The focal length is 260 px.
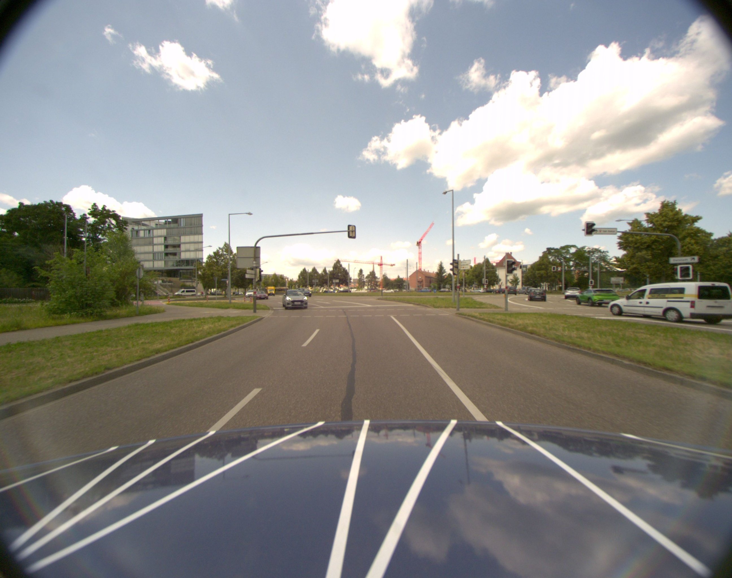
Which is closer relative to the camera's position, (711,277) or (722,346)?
(722,346)

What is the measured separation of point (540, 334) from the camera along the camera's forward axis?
293 inches

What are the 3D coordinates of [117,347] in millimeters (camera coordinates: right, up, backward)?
(-7064, -1581, -7277)

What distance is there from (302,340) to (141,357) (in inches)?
159

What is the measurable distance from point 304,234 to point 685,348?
1774 centimetres

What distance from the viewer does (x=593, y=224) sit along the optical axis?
57.2 ft

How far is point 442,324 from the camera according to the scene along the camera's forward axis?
10.9m

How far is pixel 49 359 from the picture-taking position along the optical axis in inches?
245

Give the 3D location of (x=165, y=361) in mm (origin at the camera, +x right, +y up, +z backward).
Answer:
(-4831, -1668, -6147)

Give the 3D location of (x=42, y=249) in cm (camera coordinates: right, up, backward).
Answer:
(-4729, 624, -3742)

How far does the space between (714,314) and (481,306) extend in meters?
10.7

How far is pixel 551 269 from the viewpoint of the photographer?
2627 inches

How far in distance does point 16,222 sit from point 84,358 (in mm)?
53570

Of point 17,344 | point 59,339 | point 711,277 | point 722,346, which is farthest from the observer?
point 711,277

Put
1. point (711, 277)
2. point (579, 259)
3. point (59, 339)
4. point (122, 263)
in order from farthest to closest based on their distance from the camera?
point (579, 259) → point (711, 277) → point (122, 263) → point (59, 339)

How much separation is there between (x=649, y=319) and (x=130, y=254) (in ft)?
112

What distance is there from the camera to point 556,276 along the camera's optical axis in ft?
225

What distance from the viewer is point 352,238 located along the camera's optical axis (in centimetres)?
1873

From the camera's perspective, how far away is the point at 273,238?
58.9 feet

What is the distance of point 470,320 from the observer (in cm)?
1150

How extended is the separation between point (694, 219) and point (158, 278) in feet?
161

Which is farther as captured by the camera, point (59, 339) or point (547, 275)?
point (547, 275)

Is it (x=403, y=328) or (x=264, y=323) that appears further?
(x=264, y=323)
